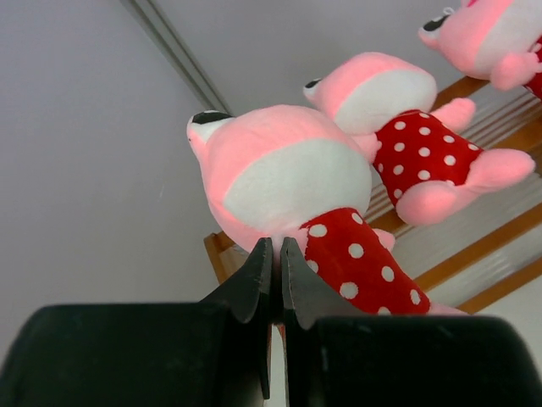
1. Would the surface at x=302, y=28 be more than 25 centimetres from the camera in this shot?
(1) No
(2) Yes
2
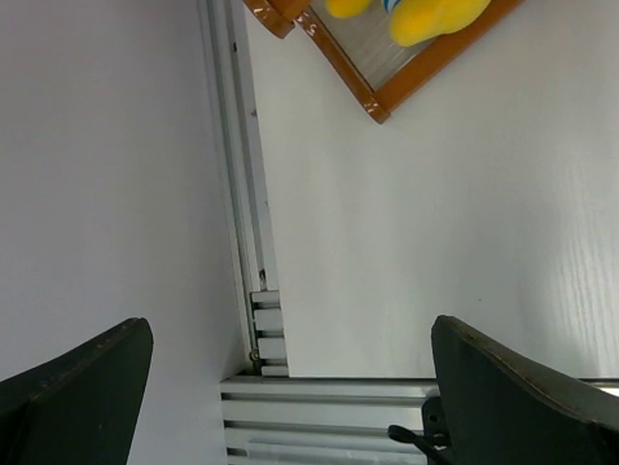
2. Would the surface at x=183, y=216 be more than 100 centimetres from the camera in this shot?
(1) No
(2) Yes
1
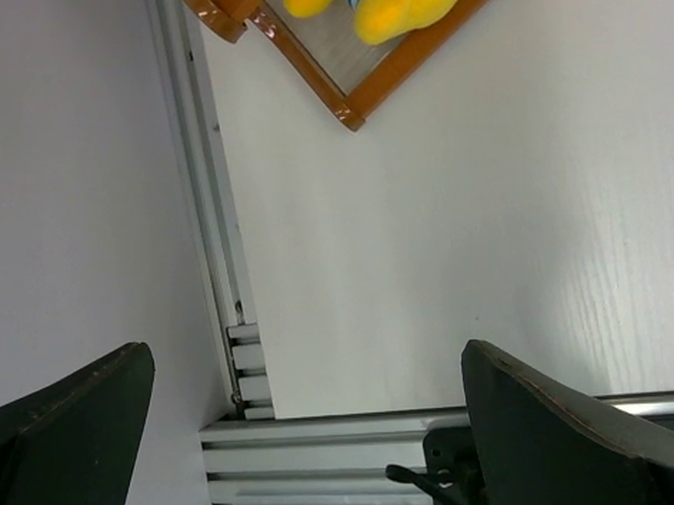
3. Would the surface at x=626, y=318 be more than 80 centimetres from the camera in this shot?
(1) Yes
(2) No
2
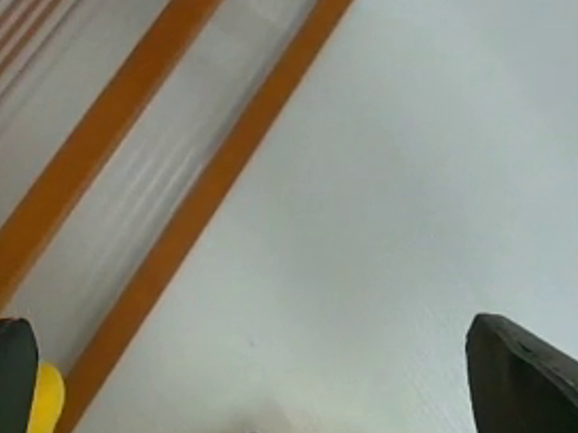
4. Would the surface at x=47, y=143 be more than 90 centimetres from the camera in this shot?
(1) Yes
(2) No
2
